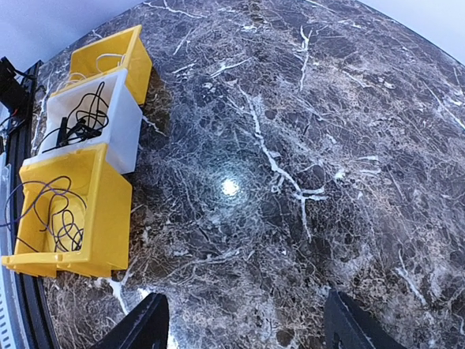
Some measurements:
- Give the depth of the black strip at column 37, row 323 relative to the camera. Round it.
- ~23 cm
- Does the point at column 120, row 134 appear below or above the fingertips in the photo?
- above
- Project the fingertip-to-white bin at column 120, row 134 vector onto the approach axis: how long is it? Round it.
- ~21 cm
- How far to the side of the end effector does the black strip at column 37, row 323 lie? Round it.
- left by 26 cm
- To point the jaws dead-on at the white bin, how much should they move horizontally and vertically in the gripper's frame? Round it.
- left by 14 cm, up by 0 cm
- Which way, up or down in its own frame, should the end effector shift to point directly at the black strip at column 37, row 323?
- down
